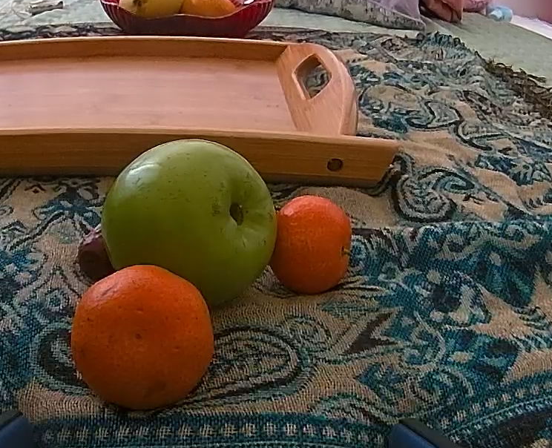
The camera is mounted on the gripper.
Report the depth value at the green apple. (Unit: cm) 16.5 centimetres
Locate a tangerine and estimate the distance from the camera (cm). (142,337), 13.7 centimetres
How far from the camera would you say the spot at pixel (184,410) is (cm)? 14.5 centimetres
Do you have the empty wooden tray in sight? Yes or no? yes
